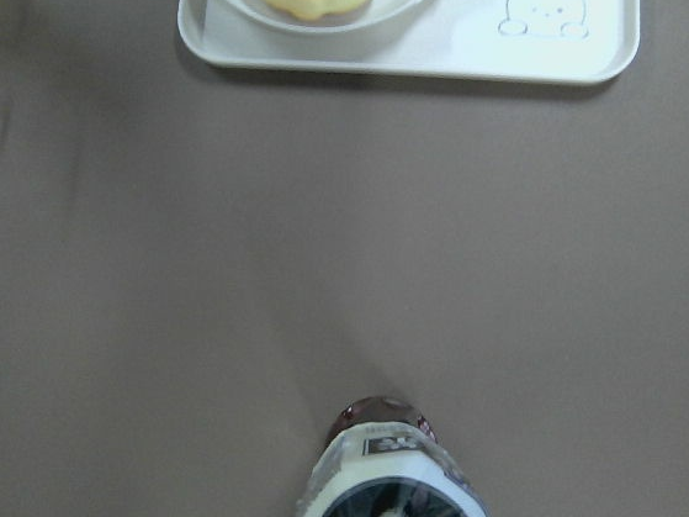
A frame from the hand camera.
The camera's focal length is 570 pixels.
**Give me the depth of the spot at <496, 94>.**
The spot at <496, 94> sits about 15.0 inches away.

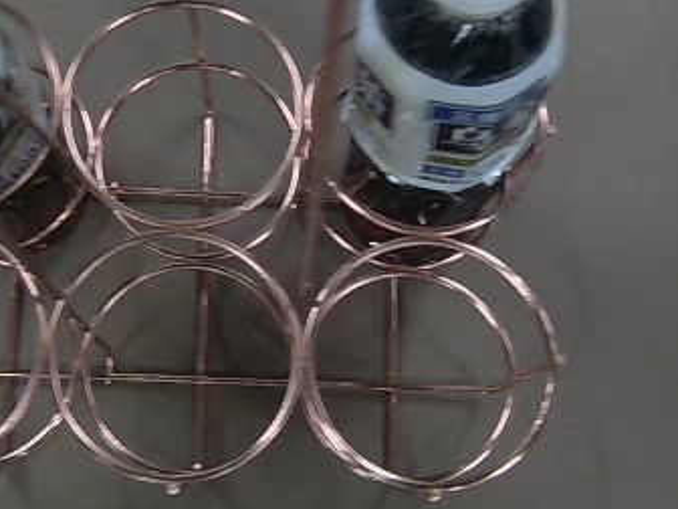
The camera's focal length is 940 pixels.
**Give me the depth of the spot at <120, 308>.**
The spot at <120, 308> sits about 17.0 inches away.

